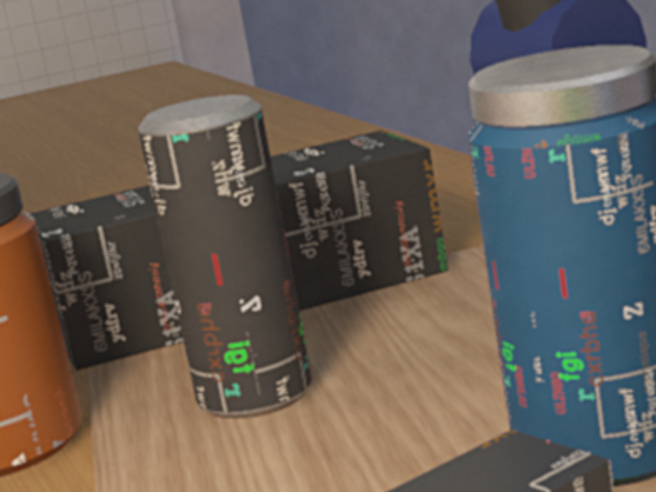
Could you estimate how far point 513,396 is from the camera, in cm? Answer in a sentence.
The estimated depth of point 513,396 from the camera is 54.8 cm.

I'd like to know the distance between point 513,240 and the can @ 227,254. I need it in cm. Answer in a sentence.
The straight-line distance between point 513,240 and the can @ 227,254 is 15.9 cm.

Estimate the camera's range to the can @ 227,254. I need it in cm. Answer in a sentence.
In camera coordinates, the can @ 227,254 has a depth of 64.0 cm.

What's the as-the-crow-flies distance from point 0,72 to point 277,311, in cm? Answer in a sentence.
Point 0,72 and point 277,311 are 115.0 cm apart.

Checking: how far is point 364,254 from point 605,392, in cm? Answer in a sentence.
Between point 364,254 and point 605,392, the distance is 29.3 cm.

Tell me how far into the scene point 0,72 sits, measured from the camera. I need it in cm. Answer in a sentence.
Relative to the camera, point 0,72 sits at a depth of 173.0 cm.

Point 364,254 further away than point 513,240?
Yes.

